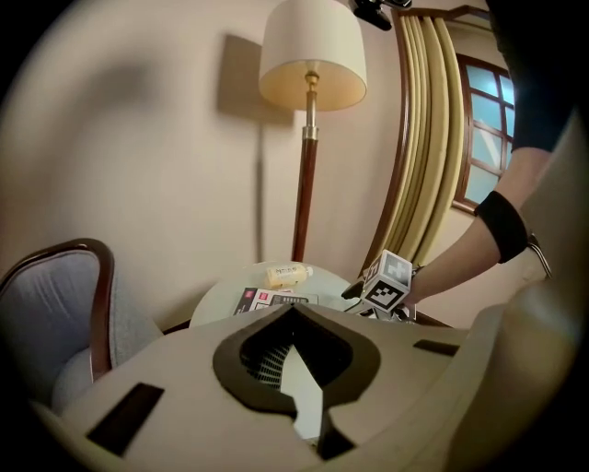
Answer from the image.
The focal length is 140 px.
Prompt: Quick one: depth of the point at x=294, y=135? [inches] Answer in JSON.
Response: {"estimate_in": 30.3}

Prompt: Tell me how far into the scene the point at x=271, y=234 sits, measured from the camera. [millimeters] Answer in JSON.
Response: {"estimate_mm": 930}

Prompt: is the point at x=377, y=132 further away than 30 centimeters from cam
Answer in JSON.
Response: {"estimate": true}

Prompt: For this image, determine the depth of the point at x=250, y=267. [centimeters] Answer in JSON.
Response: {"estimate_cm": 45.3}

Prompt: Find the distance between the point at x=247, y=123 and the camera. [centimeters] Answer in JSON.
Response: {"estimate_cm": 52.7}

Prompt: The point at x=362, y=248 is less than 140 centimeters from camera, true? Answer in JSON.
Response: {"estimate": true}

